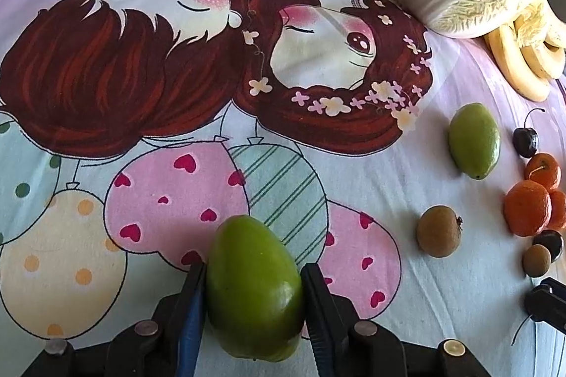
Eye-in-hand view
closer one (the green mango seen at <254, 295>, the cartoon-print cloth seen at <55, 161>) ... The green mango
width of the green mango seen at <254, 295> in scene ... 3.3 cm
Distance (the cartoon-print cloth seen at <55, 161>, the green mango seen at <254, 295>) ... 10.4 cm
